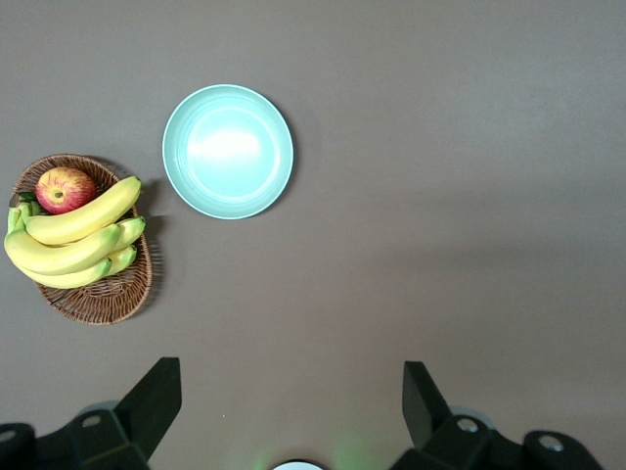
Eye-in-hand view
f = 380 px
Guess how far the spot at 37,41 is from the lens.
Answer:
0.568 m.
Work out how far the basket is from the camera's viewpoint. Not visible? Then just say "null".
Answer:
0.643 m.
